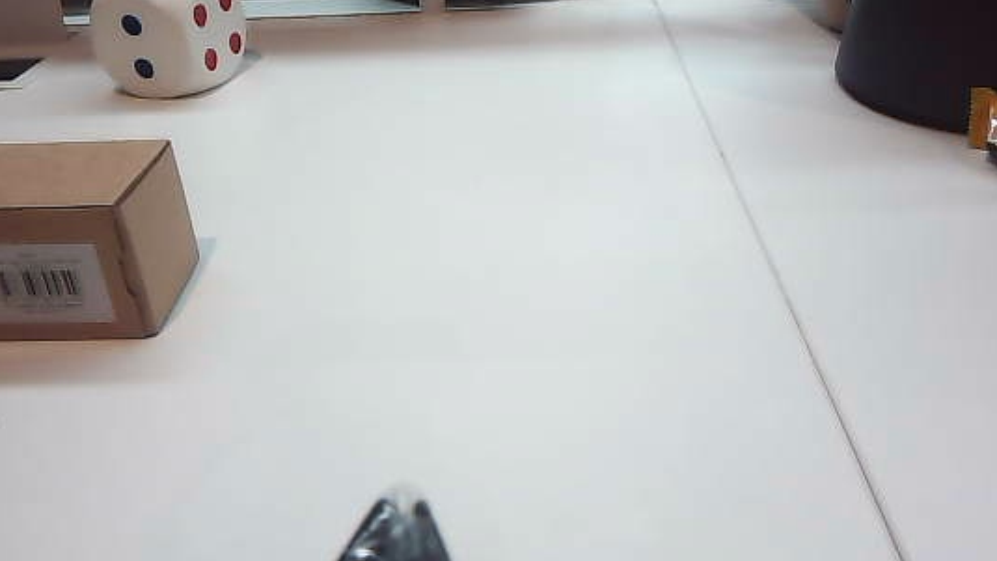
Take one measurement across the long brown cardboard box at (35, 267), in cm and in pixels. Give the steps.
Actual size ≈ 8.9 cm
Opposite edges: (33, 144), (37, 339)
Apparent size = √((37 − 33)² + (339 − 144)²) = 195 px
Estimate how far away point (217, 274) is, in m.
0.416
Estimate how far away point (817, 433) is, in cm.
30.7
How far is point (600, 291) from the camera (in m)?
0.387
